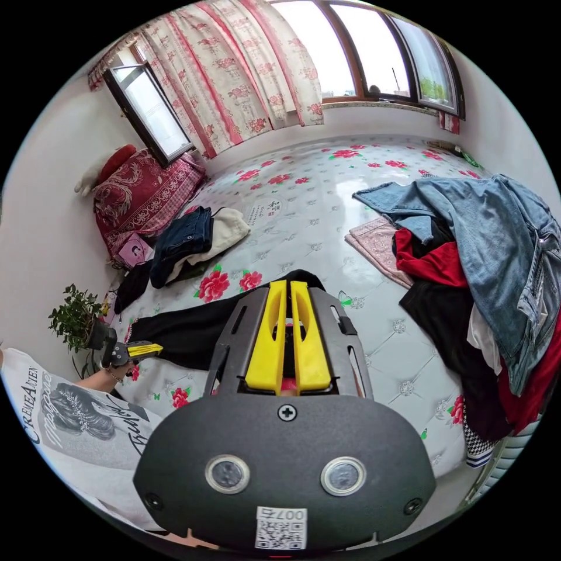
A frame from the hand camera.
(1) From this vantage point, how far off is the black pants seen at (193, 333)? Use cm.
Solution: 51.6 centimeters
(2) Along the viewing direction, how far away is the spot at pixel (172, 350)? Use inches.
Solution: 19.6 inches
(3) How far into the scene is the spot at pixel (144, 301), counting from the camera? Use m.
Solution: 0.749 meters
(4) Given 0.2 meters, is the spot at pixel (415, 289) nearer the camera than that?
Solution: no
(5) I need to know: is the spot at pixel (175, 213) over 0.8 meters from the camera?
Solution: yes
